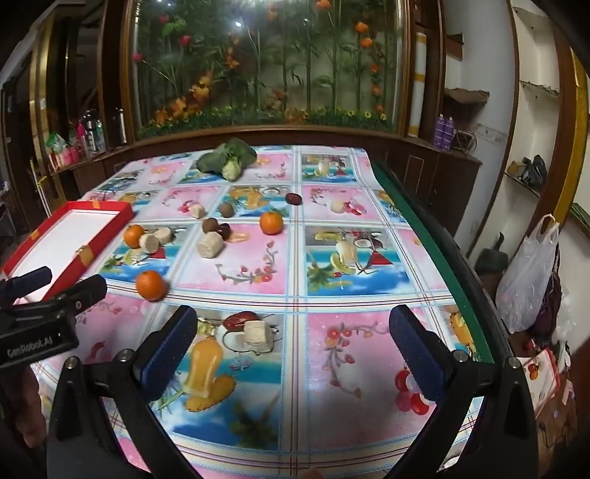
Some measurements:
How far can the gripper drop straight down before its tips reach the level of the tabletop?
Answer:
The tips are 6.8 cm up.
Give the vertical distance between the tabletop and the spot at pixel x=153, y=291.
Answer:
Its height is 1.6 cm.
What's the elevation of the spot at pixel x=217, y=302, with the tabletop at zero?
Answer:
It's 0.0 cm up.
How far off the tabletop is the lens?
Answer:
The camera is at 17.5 cm.
